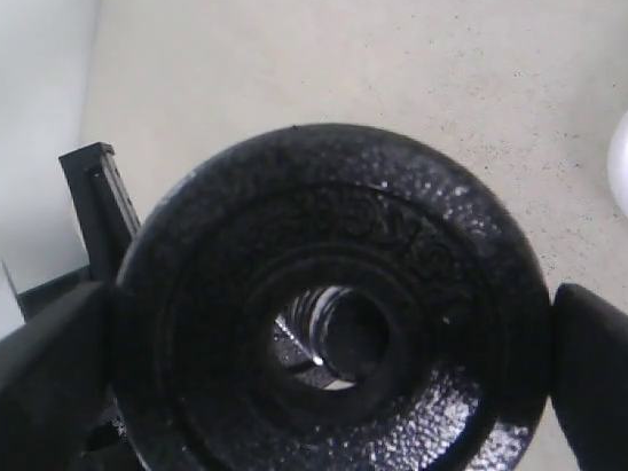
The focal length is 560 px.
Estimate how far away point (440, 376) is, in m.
0.096
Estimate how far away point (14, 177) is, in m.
0.771
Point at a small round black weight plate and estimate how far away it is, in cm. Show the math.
Pixel: (359, 212)
Edge pixels: (116, 297), (548, 297)
Size in the image = 548 - 116 = 432 px
True size ≈ 7.3 cm
Depth = focal length * true size / size in the image = 560 * 7.3 / 432 = 9.5 cm
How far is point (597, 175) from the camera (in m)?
0.240
